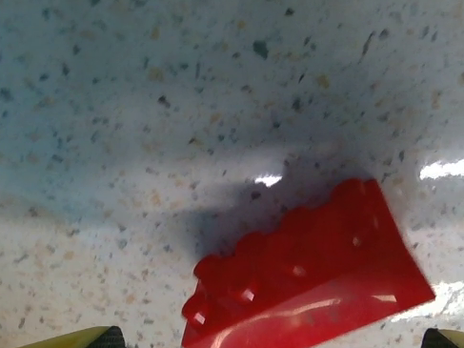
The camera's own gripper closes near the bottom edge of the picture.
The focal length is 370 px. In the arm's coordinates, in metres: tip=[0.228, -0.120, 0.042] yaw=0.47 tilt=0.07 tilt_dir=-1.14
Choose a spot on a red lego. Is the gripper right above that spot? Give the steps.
Red lego: pixel (334, 271)
Spot straight below the gripper: (272, 340)
Offset right in the image ≈ 0.015 m
Offset up in the image ≈ 0.023 m
Image right, in the arm's axes = (cos(yaw), sin(yaw)) = (cos(0.47), sin(0.47)) = (0.892, 0.453)
Image up, in the arm's axes = (-sin(yaw), cos(yaw)) = (-0.453, 0.892)
Move = offset right × image right + offset up × image up = 0.015 × (0.892, 0.453) + 0.023 × (-0.453, 0.892) = (0.003, 0.027) m
Goal = tip + move = (0.228, -0.120) + (0.003, 0.027) = (0.231, -0.093) m
Length of the move = √(0.003² + 0.027²) = 0.027 m
Lined up (within 0.02 m)? 0.027 ≥ 0.02, so no
